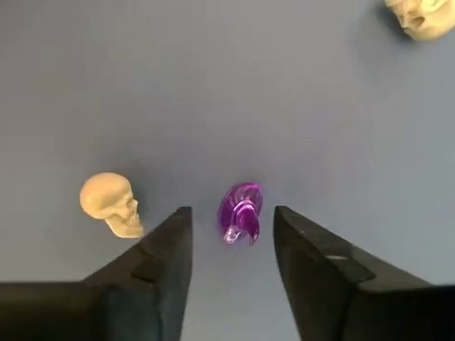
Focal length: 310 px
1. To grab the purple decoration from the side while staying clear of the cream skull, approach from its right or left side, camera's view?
right
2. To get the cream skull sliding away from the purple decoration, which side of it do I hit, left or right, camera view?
right
